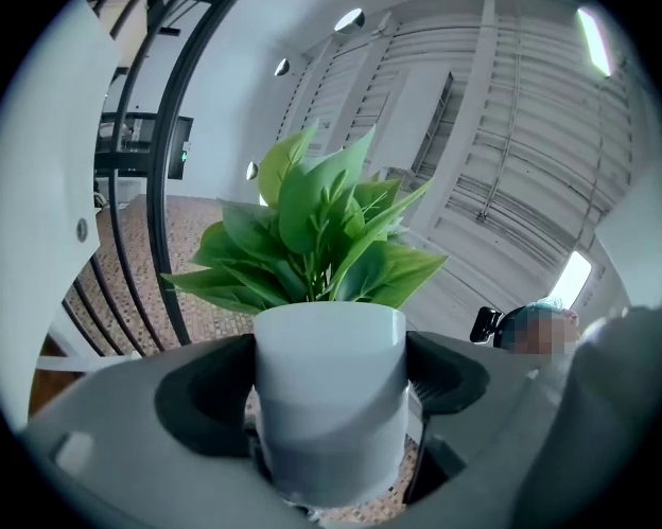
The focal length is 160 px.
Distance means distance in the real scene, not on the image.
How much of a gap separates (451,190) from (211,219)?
479.9 cm

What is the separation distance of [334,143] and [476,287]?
9.302 feet

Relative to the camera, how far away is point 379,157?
5.078 ft

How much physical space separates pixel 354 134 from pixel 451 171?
1.880 m

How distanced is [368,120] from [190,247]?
3720mm

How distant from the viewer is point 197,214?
339.1cm

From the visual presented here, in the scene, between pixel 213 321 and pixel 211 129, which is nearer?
pixel 213 321

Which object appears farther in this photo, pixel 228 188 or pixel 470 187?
pixel 228 188

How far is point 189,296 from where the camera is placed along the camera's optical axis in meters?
1.627

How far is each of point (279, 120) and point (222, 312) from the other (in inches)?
240.76

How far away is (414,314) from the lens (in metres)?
1.748

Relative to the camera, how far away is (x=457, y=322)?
138.1 cm

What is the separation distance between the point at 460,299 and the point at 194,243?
4.107 meters

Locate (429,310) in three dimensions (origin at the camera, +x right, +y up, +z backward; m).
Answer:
(1.101, -0.522, -1.616)

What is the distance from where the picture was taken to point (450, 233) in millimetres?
1418

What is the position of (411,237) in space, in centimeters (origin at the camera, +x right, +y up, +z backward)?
(76.9, 25.2, -143.4)

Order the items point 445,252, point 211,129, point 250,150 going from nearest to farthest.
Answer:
1. point 445,252
2. point 211,129
3. point 250,150

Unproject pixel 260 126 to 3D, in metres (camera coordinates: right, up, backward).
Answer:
(-2.365, 4.577, -4.060)

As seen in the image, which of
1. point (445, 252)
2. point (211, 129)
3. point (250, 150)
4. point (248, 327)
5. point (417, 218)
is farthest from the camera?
point (250, 150)

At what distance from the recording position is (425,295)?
1.646 m

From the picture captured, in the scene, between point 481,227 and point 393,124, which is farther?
point 393,124

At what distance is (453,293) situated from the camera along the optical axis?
1.424 m

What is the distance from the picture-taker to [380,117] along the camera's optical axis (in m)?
1.463
